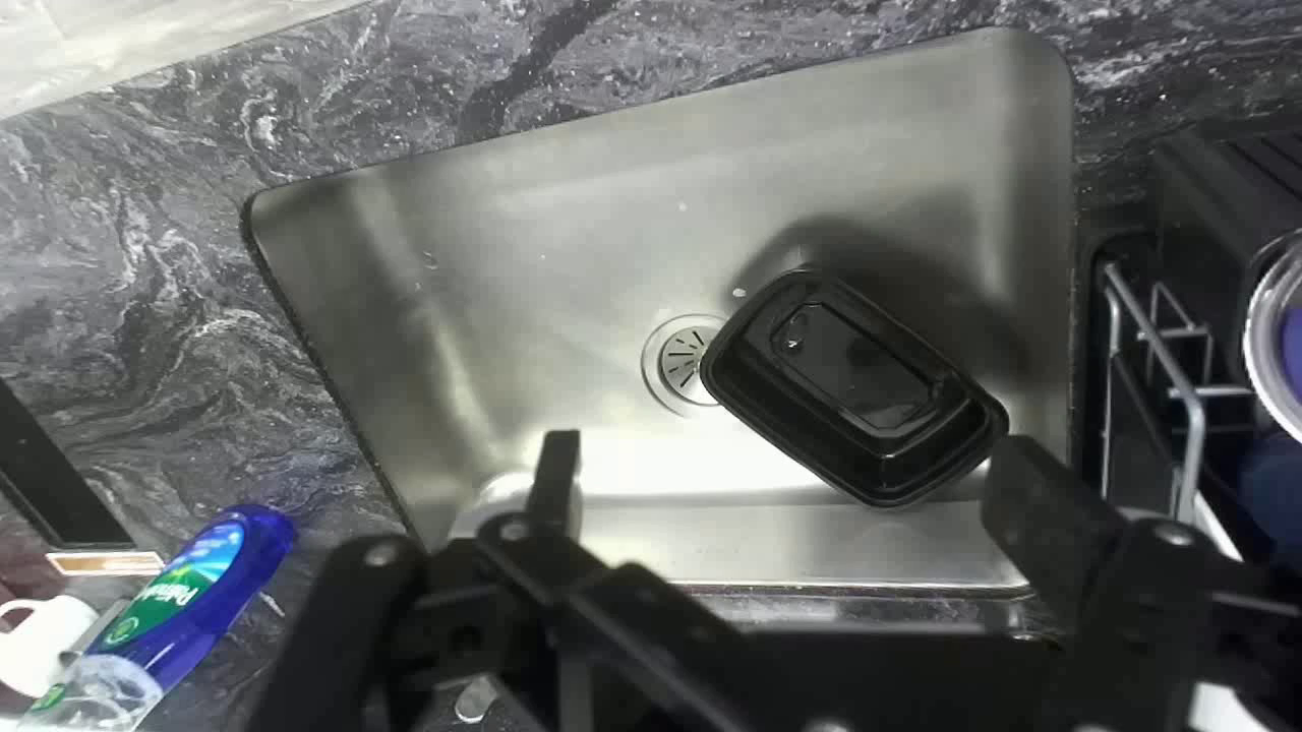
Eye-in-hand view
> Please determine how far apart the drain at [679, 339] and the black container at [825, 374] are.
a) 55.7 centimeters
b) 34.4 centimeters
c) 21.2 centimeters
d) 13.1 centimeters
d) 13.1 centimeters
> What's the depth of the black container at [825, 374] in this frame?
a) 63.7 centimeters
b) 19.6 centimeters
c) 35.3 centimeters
a) 63.7 centimeters
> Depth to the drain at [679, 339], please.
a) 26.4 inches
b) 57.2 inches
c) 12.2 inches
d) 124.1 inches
a) 26.4 inches
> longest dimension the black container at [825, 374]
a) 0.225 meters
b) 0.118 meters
a) 0.225 meters
